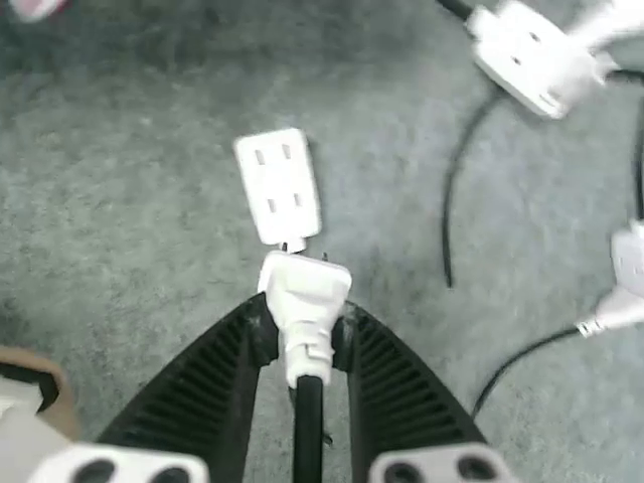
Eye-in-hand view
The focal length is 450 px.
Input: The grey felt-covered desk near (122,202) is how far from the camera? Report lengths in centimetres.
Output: 20.6 cm
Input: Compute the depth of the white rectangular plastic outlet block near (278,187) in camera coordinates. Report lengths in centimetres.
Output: 20.2 cm
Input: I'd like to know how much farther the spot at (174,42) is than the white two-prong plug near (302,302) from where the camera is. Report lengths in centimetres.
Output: 7.9 cm
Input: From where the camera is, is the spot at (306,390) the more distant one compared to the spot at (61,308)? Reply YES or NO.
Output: NO
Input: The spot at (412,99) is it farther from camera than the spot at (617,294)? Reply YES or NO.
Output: NO
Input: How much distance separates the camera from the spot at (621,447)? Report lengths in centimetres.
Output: 33.2 cm
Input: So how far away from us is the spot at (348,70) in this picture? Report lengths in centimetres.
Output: 21.4 cm
